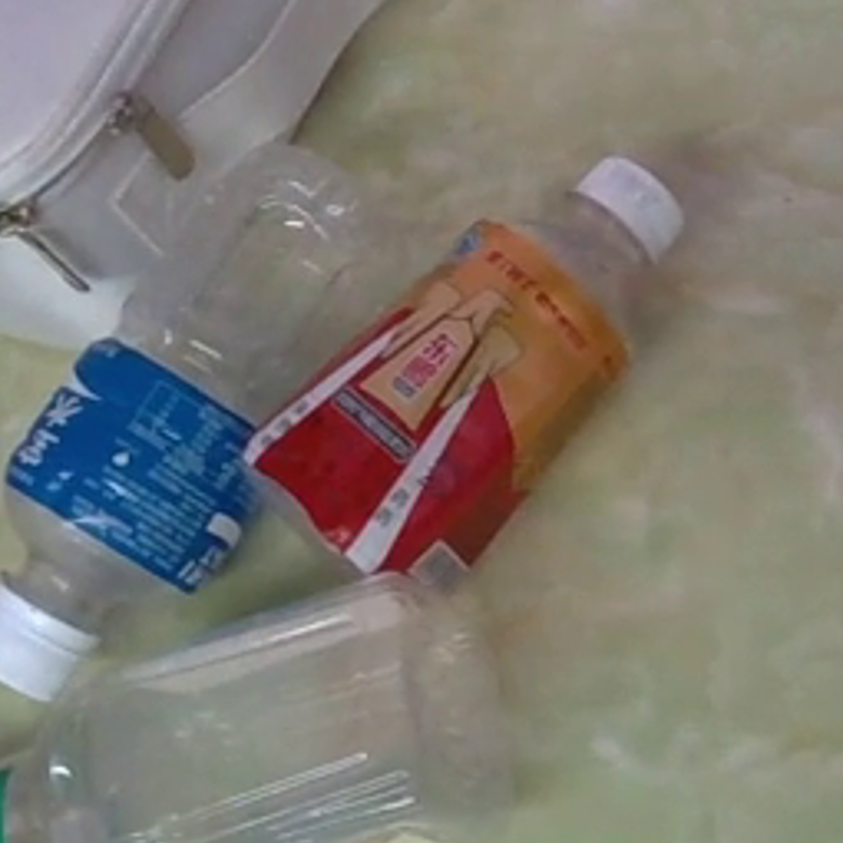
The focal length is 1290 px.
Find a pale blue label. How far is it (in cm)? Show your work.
Pixel: (133, 451)
Endpoints: (46, 404), (242, 521)
Size in pixels = sqrt((242 - 46)^2 + (521 - 404)^2) = 228 px
True size ≈ 6.0 cm
Distance = focal length * true size / size in pixels = 1290 * 6.0 / 228 = 33.9 cm
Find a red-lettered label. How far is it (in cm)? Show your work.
Pixel: (428, 434)
Endpoints: (325, 537), (578, 284)
Size in pixels = sqrt((578 - 325)^2 + (537 - 284)^2) = 358 px
True size ≈ 8.9 cm
Distance = focal length * true size / size in pixels = 1290 * 8.9 / 358 = 32.1 cm
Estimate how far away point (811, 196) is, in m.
0.385
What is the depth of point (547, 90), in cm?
43.0
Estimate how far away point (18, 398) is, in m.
0.425
